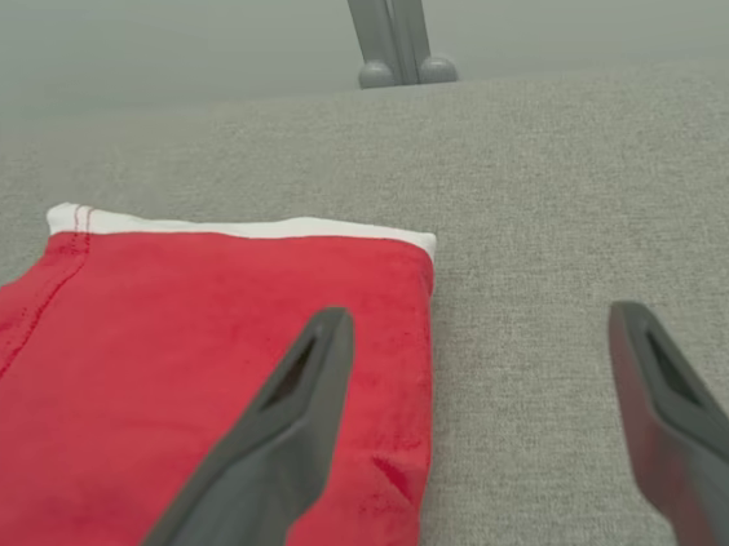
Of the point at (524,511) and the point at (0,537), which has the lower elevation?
The point at (524,511)

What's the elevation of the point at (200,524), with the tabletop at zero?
Roughly 13.2 centimetres

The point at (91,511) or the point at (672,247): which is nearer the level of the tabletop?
The point at (672,247)

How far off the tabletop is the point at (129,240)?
Roughly 4.7 centimetres

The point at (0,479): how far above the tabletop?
Roughly 4.2 centimetres

